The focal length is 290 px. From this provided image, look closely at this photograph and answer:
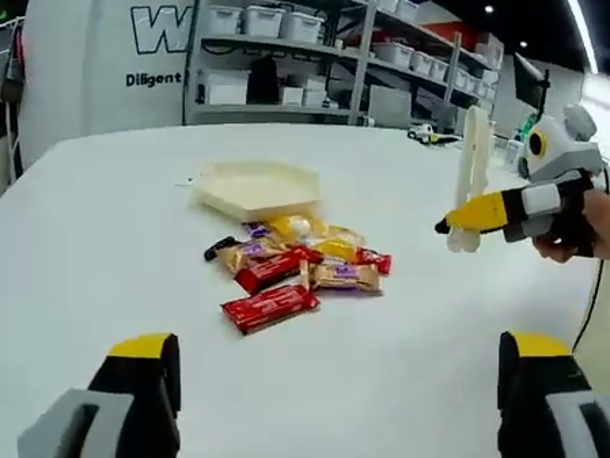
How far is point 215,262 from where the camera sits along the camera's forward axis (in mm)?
316

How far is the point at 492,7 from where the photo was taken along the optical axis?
9.221ft

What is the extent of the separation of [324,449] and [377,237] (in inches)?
11.93

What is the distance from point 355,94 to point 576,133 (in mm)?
2509

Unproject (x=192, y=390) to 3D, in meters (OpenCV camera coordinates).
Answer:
(-0.086, 0.119, 0.177)

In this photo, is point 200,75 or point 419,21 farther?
point 419,21

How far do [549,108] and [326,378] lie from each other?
5.81m

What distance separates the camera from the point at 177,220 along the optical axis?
386 millimetres

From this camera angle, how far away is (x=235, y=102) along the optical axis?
205.9 centimetres

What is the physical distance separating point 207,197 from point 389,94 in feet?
8.77

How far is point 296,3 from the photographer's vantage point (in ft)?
7.35

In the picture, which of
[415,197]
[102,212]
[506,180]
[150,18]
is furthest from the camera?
[150,18]

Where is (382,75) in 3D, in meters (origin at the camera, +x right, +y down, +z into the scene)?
(0.905, -1.864, 3.040)

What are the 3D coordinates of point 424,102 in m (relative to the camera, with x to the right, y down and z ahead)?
(1.664, -1.789, 3.531)

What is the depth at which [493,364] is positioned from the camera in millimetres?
206

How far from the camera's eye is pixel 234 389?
18.5 cm

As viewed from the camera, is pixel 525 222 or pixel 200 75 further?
pixel 200 75

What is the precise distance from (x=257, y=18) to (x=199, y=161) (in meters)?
1.79

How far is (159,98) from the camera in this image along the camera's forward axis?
2154 millimetres

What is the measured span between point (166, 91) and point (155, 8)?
815 mm

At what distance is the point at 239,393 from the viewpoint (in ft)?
0.60

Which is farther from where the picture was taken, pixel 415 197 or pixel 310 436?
pixel 415 197

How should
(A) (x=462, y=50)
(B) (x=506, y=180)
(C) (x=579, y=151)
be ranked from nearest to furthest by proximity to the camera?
(C) (x=579, y=151) < (B) (x=506, y=180) < (A) (x=462, y=50)
